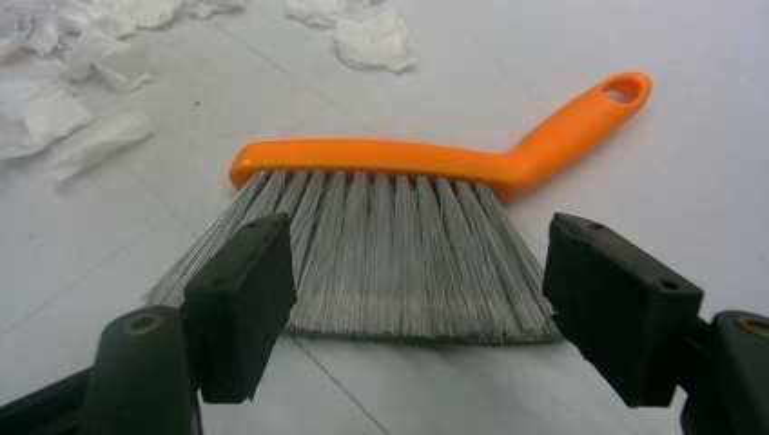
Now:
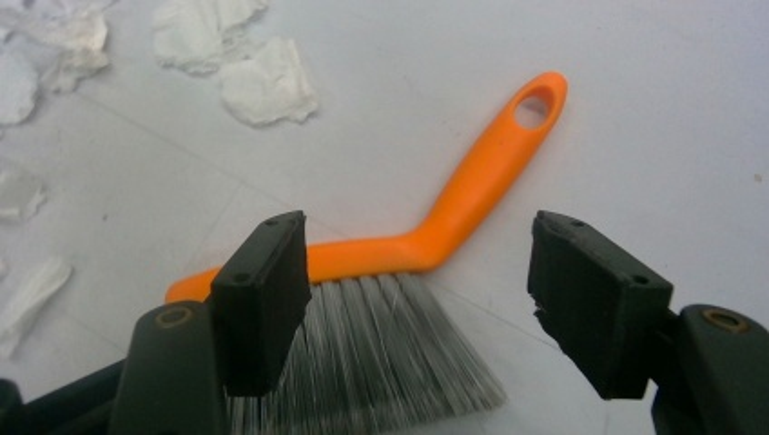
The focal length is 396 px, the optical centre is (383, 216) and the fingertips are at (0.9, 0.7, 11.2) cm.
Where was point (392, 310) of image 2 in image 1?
[466, 215]
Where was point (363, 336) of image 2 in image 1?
[431, 229]
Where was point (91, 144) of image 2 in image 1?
[206, 52]
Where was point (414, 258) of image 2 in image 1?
[502, 171]
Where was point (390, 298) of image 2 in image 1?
[466, 204]
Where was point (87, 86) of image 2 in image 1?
[219, 18]
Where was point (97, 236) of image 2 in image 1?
[183, 115]
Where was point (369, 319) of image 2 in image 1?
[439, 218]
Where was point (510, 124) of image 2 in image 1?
[598, 95]
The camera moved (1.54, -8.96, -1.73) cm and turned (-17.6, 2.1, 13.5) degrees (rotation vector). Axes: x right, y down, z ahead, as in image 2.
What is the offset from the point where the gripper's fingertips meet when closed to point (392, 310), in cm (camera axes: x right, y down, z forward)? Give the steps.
In image 1: (466, 215)
Lens distortion: small
Without the rotation = (466, 215) rotated by (17.6, -2.1, -13.5) degrees = (438, 72)
Disparity in y = 72 - 310 = -238 px
Pixels from centre = 72 - 216 = -144 px
Depth = (focal length * move down - pixels from centre * move ahead) / disparity = (396 * (-8.96) - (-144) * (-1.73)) / (-238) = (-3548.16 - 249.12) / (-238) = -3797.28 / (-238) = 16.0 cm
Right of the camera = (x - centre x) * depth / focal length = (392 - 383) * 16.0 / 396 = 0.4 cm
Down from the camera = (y - centre y) * depth / focal length = (310 - 216) * 16.0 / 396 = 3.8 cm
From the fingertips = (right, down, depth) - fingertips = (0.4, 3.8, 16.0) - (0.9, 0.7, 11.2) = (-0.5, 3.1, 4.8) cm
Is that point where the fingertips would close? no
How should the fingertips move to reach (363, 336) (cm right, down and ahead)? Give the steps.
In image 1: (431, 229)
Lens distortion: small
Without the rotation = (431, 229) rotated by (17.6, -2.1, -13.5) degrees = (405, 95)
Disparity in y = 95 - 336 = -241 px
Pixels from centre = 95 - 216 = -121 px
Depth = (focal length * move down - pixels from centre * move ahead) / disparity = (396 * (-8.96) - (-121) * (-1.73)) / (-241) = (-3548.16 - 209.33) / (-241) = -3757.49 / (-241) = 15.6 cm
Right of the camera = (x - centre x) * depth / focal length = (363 - 383) * 15.6 / 396 = -0.8 cm
Down from the camera = (y - centre y) * depth / focal length = (336 - 216) * 15.6 / 396 = 4.7 cm
From the fingertips = (right, down, depth) - fingertips = (-0.8, 4.7, 15.6) - (0.9, 0.7, 11.2) = (-1.7, 4.0, 4.4) cm
Is that point where the fingertips would close? no
